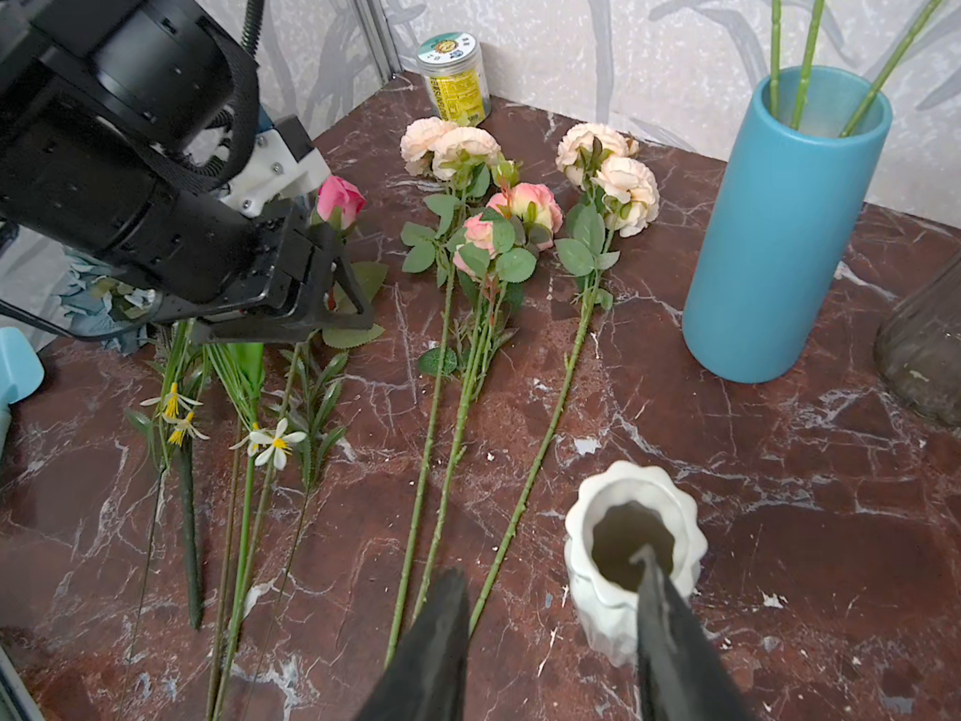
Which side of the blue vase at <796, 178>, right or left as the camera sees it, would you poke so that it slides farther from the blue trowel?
left

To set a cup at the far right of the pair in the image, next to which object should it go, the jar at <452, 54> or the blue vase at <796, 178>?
the blue vase

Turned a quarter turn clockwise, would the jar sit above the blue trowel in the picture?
no

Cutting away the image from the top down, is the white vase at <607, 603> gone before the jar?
no

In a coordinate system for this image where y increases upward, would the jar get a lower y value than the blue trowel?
no

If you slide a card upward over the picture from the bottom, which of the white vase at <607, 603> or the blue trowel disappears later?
the blue trowel

